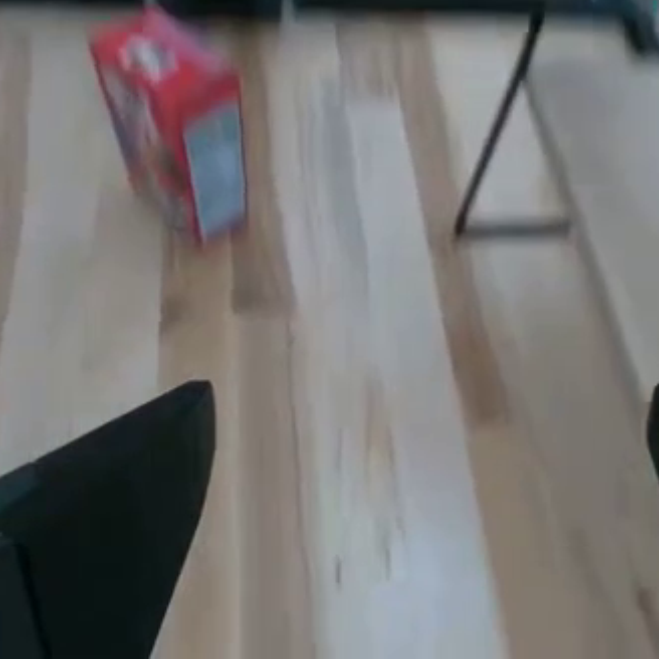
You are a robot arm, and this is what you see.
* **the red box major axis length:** 136 millimetres.
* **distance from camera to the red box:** 330 millimetres.
